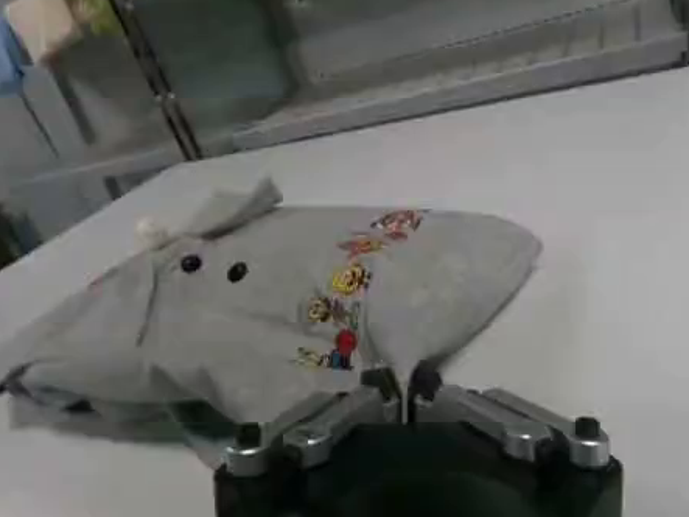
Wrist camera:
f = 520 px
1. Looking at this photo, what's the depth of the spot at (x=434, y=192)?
398 mm
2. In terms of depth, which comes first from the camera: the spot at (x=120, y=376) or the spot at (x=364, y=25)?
the spot at (x=120, y=376)
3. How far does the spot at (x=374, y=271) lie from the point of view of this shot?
267 mm
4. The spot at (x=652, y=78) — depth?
446 mm
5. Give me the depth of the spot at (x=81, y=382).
278 mm
